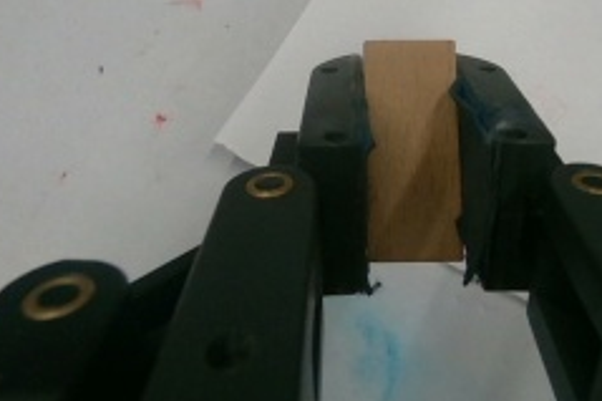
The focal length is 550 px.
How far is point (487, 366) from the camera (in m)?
0.15
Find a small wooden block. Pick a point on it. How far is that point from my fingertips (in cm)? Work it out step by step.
Where the fingertips would meet: at (399, 115), depth: about 10.8 cm
Small wooden block: at (409, 69), depth: about 9.8 cm
Ahead = object depth - fingertip depth = 9.8 - 10.8 = -1.0 cm
Right of the fingertips: about 0.1 cm
Down from the fingertips: about -0.8 cm
Straight-line distance = sqrt(ahead^2 + right^2 + down^2) = sqrt((-1.0)^2 + 0.1^2 + (-0.8)^2) = 1.3 cm
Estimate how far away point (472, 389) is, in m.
0.15
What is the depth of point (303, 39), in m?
0.18
